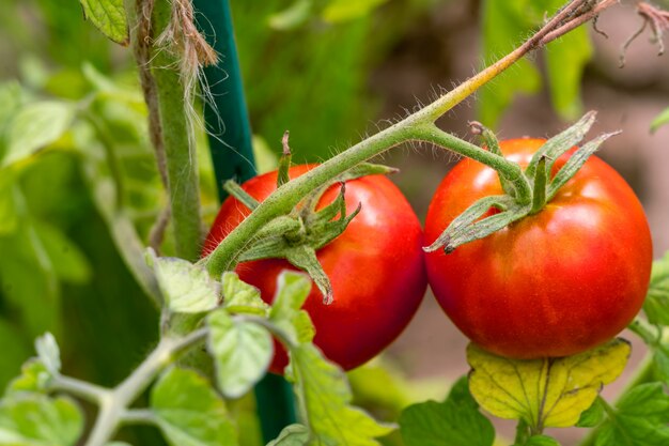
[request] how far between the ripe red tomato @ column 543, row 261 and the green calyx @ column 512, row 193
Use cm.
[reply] 2.4
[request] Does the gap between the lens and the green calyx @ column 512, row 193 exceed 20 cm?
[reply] Yes.
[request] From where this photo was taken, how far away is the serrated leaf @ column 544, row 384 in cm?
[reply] 46.1
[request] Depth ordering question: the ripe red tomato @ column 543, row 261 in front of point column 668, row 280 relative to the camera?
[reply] Yes.
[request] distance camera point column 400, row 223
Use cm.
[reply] 45.6
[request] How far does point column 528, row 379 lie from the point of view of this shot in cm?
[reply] 46.3
